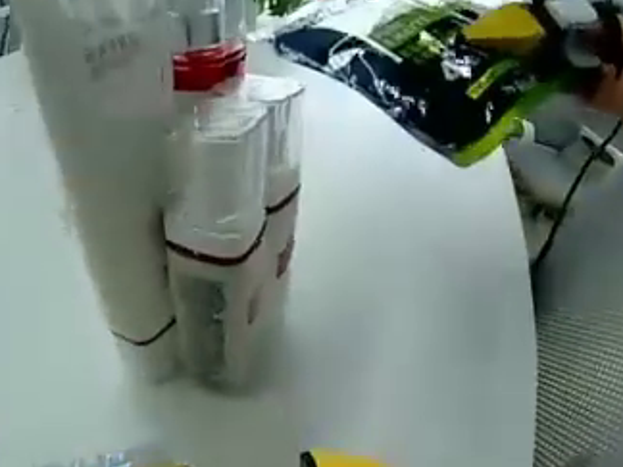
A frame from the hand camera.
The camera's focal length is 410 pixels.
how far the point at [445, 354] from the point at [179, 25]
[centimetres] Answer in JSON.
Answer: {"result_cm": 19.3}
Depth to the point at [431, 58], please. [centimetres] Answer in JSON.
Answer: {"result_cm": 19.2}
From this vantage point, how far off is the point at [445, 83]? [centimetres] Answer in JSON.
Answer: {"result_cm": 18.4}
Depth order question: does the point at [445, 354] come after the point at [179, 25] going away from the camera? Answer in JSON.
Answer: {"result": true}
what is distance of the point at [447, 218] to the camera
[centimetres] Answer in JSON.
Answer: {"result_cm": 30.8}
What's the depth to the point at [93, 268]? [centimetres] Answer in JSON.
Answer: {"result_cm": 12.2}
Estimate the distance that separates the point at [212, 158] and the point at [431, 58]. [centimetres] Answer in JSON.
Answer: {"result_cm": 14.5}
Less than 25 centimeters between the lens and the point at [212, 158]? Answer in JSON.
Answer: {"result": true}
